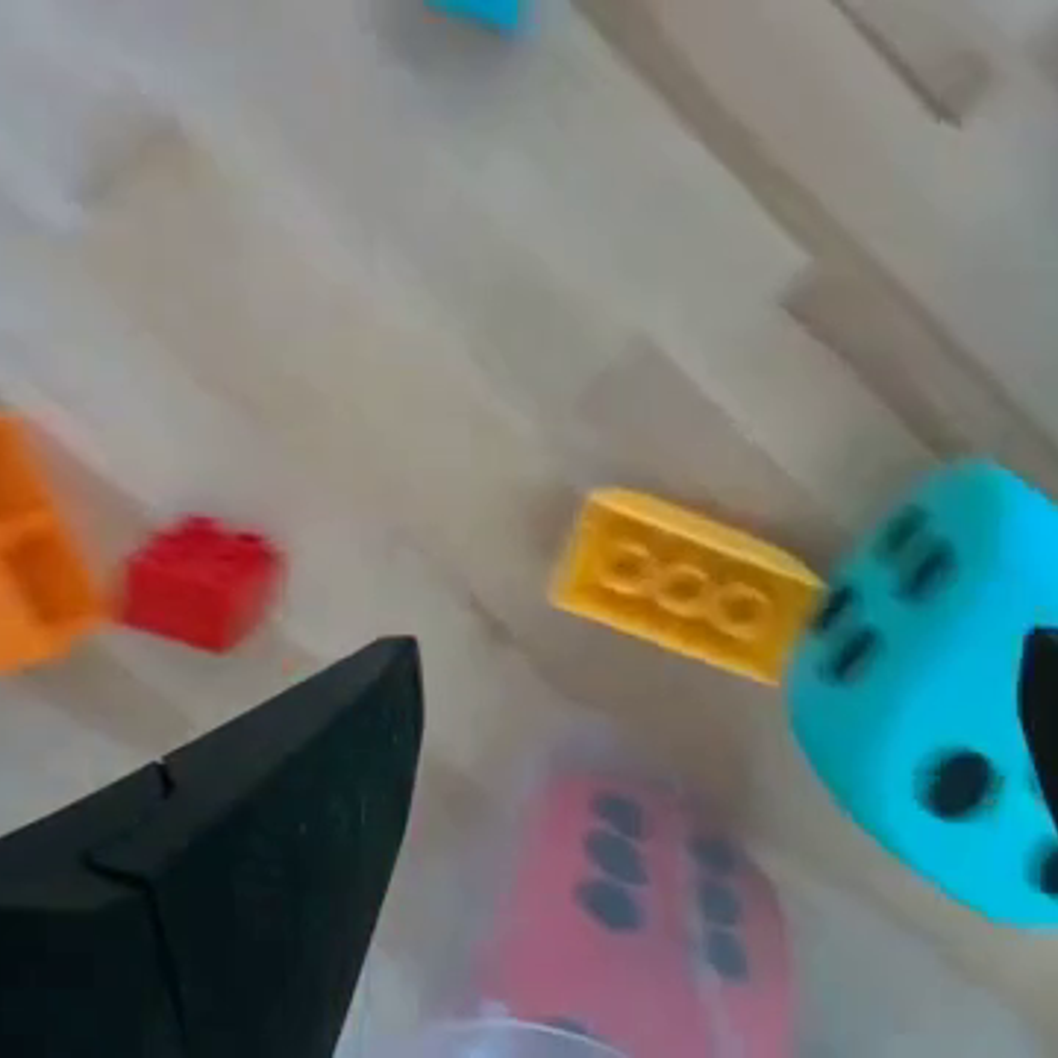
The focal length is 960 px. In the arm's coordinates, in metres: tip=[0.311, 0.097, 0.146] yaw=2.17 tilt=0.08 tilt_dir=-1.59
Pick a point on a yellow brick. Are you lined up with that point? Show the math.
Yellow brick: pixel (683, 589)
Going straight down, the gripper lands at: (733, 415)
Gap right in the image ~ -0.012 m
Gap up in the image ~ -0.043 m
Image right, in the arm's axes = (cos(yaw), sin(yaw)) = (cos(2.17), sin(2.17)) = (-0.564, 0.826)
Image up, in the arm's axes = (-sin(yaw), cos(yaw)) = (-0.826, -0.564)
Move = gap right * image right + gap up * image up = -0.012 * (-0.564, 0.826) + (-0.043) * (-0.826, -0.564) = (0.042, 0.014) m
New position = tip + move = (0.311, 0.097) + (0.042, 0.014) = (0.353, 0.111) m
Distance to move = sqrt(0.042**2 + 0.014**2) = 0.044 m
Lined up (within 0.02 m)? 0.044 >= 0.02, so no
